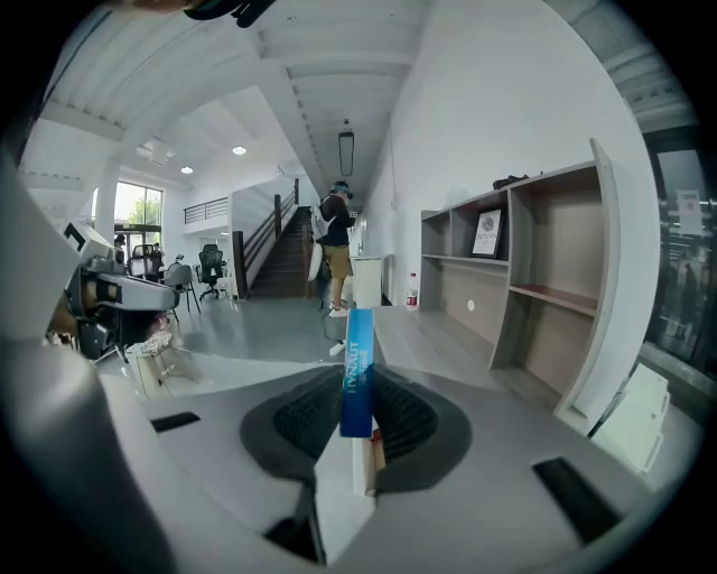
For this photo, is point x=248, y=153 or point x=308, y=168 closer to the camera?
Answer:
point x=308, y=168
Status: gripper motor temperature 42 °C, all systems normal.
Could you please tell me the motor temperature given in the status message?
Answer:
It is 42 °C.
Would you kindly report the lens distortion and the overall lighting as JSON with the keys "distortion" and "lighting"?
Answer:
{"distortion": "strong fisheye", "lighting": "bright indoor"}
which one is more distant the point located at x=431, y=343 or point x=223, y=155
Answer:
point x=223, y=155
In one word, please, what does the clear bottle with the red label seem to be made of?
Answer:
Plastic
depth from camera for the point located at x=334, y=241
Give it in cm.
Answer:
179 cm
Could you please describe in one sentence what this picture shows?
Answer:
A wide fisheye view from a gripper shows a blue box held in front of it in a bright indoor space, with a desk and shelves on the right and a person standing near a staircase in the background.
